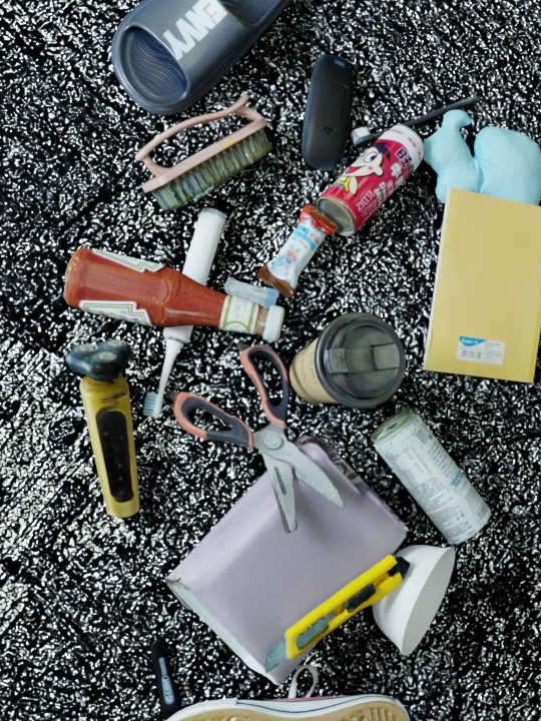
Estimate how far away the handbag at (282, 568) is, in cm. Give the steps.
Edge pixels: (364, 481), (219, 637)
Actual span across the line of sight ~ 20.6 cm
Apparent span = sqrt((364 - 219)**2 + (637 - 481)**2) = 213 px
Focal length ~ 920 px
Distance from the camera = focal length * actual span / apparent span = 920 * 20.6 / 213 = 89.0 cm
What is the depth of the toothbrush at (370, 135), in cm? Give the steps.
Edge pixels: (351, 139), (474, 96)
Actual span across the line of sight ~ 15.0 cm
Apparent span = sqrt((474 - 351)**2 + (139 - 96)**2) = 130 px
Distance from the camera = focal length * actual span / apparent span = 920 * 15.0 / 130 = 106.2 cm
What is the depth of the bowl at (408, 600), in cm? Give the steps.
Edge pixels: (453, 547), (401, 654)
Actual span across the line of sight ~ 12.2 cm
Apparent span = sqrt((453 - 401)**2 + (654 - 547)**2) = 119 px
Distance from the camera = focal length * actual span / apparent span = 920 * 12.2 / 119 = 94.3 cm
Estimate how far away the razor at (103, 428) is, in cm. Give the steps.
Edge pixels: (102, 341), (112, 516)
Actual span across the line of sight ~ 16.5 cm
Apparent span = sqrt((112 - 102)**2 + (516 - 341)**2) = 175 px
Distance from the camera = focal length * actual span / apparent span = 920 * 16.5 / 175 = 86.7 cm
